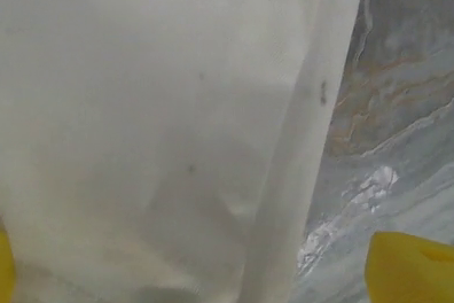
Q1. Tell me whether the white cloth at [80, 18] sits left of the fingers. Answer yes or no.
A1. Yes.

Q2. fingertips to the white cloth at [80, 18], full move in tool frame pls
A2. 25 mm left, 41 mm up, 32 mm forward.

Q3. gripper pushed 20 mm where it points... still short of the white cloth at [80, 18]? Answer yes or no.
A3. Yes.

